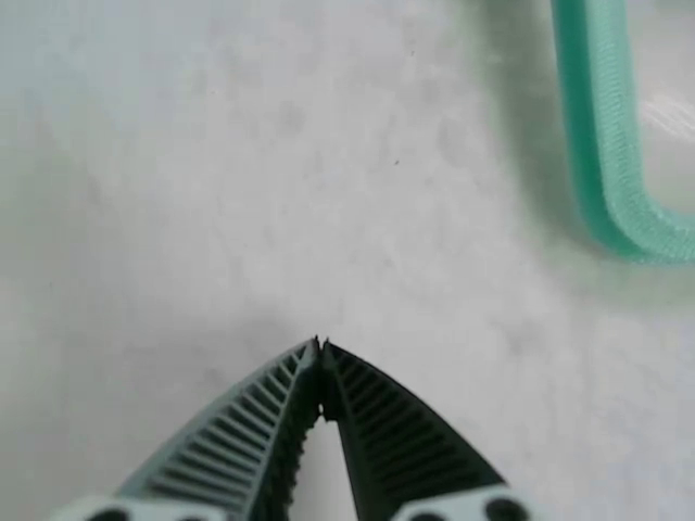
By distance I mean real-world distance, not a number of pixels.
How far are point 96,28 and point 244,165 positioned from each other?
0.08m

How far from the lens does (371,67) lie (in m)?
0.17

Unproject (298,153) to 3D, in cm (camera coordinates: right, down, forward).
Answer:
(-1.7, -3.8, 17.0)

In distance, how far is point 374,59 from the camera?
17.2 centimetres

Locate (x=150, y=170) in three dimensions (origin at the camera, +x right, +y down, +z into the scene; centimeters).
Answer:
(-7.0, -3.3, 17.3)

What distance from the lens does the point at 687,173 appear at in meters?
0.16

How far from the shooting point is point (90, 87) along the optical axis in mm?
179

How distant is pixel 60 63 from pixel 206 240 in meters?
0.09

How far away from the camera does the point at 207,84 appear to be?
0.17m

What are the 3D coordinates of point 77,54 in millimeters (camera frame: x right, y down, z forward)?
(-99, -77, 181)

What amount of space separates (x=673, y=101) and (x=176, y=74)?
16.8cm

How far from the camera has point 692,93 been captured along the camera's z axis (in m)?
0.16

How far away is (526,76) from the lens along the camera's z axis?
0.17 meters

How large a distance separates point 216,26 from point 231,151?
0.154 ft

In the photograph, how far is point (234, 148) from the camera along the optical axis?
0.17 m

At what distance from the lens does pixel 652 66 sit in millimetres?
159

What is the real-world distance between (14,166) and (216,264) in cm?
8.3

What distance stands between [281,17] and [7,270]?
132 mm
